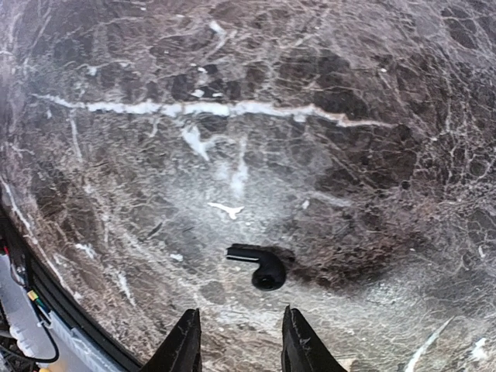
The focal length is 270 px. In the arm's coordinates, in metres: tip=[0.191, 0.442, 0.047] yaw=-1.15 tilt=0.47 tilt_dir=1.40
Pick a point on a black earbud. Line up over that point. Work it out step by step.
Black earbud: pixel (269, 277)
Spot straight below the gripper: (262, 290)
Offset right in the image ~ 0.002 m
Offset up in the image ~ 0.008 m
Image right, in the arm's axes = (cos(yaw), sin(yaw)) = (cos(-1.15), sin(-1.15)) = (0.408, -0.913)
Image up, in the arm's axes = (-sin(yaw), cos(yaw)) = (0.913, 0.408)
Move = offset right * image right + offset up * image up = 0.002 * (0.408, -0.913) + 0.008 * (0.913, 0.408) = (0.008, 0.001) m
Target = tip + move = (0.191, 0.442) + (0.008, 0.001) = (0.199, 0.443) m
Length of the move = sqrt(0.008**2 + 0.001**2) = 0.008 m
Already lined up (within 0.02 m)? 0.008 < 0.02, so yes
